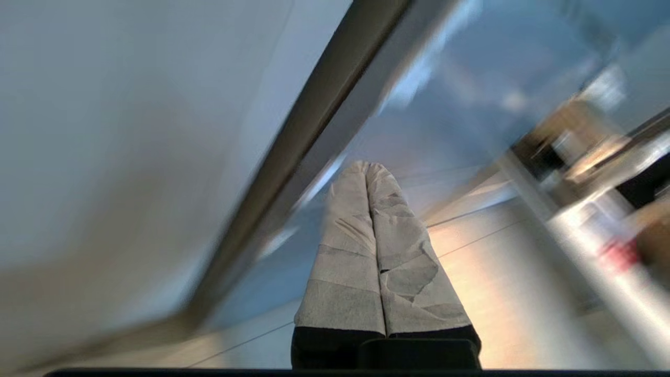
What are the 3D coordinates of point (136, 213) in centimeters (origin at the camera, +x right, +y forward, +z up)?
(-26.6, 47.7, -3.5)

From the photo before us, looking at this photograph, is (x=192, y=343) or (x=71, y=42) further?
(x=192, y=343)

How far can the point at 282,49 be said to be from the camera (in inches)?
14.47

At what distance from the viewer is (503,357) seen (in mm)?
1649

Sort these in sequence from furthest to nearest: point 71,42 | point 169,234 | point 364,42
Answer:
point 169,234
point 364,42
point 71,42

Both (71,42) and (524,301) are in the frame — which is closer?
(71,42)

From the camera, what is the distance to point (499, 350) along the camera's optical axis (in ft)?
5.45

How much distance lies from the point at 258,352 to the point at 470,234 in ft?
4.92

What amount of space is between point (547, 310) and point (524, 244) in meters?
0.46

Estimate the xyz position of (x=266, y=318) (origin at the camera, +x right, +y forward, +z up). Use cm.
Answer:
(-22.1, 120.6, -45.3)

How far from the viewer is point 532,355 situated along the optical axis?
1.75 m

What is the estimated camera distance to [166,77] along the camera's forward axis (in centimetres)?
32.6

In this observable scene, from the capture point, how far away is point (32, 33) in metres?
0.24

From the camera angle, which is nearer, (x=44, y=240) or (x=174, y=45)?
(x=174, y=45)

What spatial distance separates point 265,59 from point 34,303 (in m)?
0.52

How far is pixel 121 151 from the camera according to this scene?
37.1 centimetres

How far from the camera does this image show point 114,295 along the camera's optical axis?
0.65 m

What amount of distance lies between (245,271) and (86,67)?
50.7 cm

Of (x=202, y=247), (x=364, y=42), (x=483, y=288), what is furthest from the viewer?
(x=483, y=288)

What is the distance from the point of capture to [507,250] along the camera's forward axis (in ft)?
7.27

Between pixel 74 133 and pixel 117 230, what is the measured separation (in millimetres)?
204

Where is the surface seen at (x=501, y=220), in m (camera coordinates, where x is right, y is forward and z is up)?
(1.195, 2.379, -0.223)

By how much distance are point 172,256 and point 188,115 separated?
358 mm
